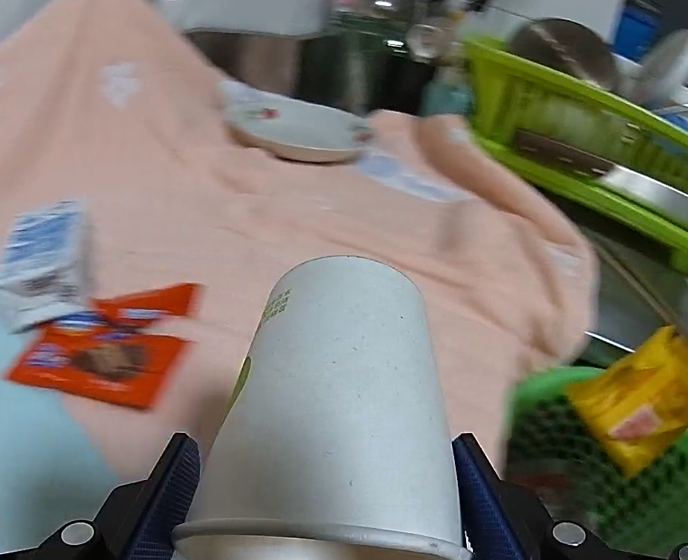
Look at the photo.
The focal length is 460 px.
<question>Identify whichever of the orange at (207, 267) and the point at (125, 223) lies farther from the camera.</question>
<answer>No orange visible</answer>
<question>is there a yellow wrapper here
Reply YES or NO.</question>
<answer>YES</answer>
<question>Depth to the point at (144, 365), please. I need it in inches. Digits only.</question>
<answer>9.7</answer>
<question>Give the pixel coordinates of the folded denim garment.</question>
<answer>Not in the image</answer>
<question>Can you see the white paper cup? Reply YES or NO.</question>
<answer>YES</answer>
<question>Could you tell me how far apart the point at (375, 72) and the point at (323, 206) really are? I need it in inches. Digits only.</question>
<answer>14.0</answer>
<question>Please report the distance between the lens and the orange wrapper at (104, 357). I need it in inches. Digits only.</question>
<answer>9.7</answer>
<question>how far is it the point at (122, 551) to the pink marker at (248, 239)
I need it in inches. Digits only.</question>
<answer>Pink marker not visible</answer>
